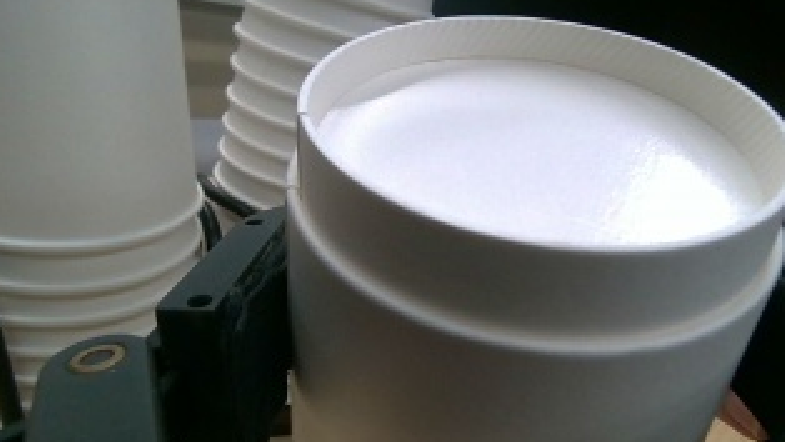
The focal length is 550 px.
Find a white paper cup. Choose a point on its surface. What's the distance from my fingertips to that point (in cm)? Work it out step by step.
Where the fingertips would meet: at (487, 241), depth ≈ 11.2 cm
White paper cup: at (523, 338), depth ≈ 5.7 cm
Forward = object depth - fingertip depth = 5.7 - 11.2 = -5.5 cm
Right of the fingertips ≈ -0.1 cm
Down from the fingertips ≈ 0.9 cm
Total distance = sqrt(forward^2 + right^2 + down^2) = sqrt((-5.5)^2 + (-0.1)^2 + 0.9^2) = 5.6 cm
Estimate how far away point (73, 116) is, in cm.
16.1
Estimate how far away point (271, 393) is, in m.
0.083
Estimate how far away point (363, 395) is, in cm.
6.9
